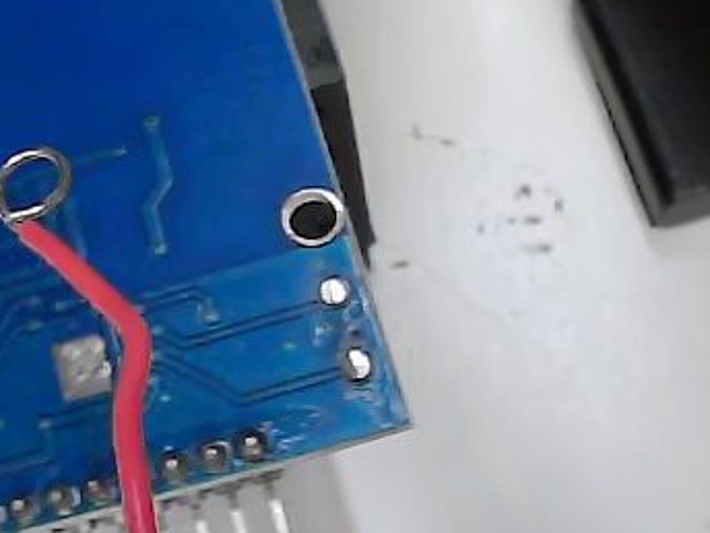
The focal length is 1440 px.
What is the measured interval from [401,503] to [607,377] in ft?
0.149

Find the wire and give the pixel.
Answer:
[133, 393]

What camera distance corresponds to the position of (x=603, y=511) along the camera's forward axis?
25.4 centimetres

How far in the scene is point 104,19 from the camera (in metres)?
0.214

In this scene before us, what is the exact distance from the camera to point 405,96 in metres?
0.292

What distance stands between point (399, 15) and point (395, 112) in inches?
0.94

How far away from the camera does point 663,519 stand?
25.2cm

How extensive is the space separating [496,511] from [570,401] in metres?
0.025

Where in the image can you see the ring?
(31, 186)

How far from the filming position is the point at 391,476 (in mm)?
259

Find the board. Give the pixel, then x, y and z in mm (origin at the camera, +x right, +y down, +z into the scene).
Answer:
(7,56), at (-53, -33, 213)

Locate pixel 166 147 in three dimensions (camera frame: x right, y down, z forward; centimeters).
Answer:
(-2.7, -1.7, 20.5)

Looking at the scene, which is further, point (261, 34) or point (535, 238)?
point (535, 238)

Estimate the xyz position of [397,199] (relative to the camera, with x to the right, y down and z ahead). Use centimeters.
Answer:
(0.8, -1.3, 28.2)

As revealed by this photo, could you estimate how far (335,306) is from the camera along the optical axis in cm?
19.3

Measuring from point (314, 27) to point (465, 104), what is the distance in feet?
0.264

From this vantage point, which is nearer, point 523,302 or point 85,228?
point 85,228

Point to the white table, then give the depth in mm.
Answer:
[585, 467], 257 mm

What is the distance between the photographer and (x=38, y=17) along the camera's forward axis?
0.707 feet

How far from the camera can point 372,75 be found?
294 mm
